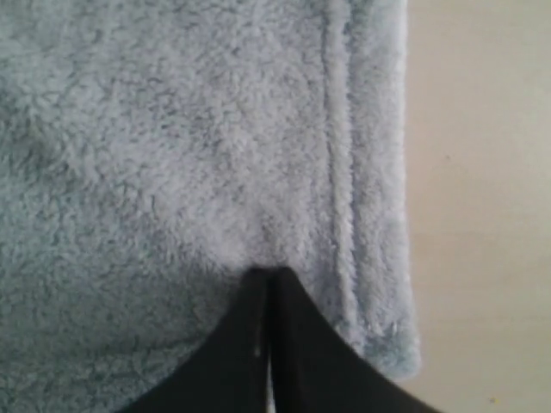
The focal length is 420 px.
Q: Say the depth of the towel at (171,172).
A: Depth: 10.7 centimeters.
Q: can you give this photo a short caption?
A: a gripper reaches down to a grey towel lying on a pale wooden surface.
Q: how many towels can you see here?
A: there's just one towel.
Q: From the camera, how far is the point at (281,384)?
A: Approximately 9.0 centimeters.
Q: Tell me whether the point at (102,130) is closer to the camera than the point at (205,371).
A: No.
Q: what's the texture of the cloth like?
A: it looks soft and fluffy, with a short fuzzy pile.
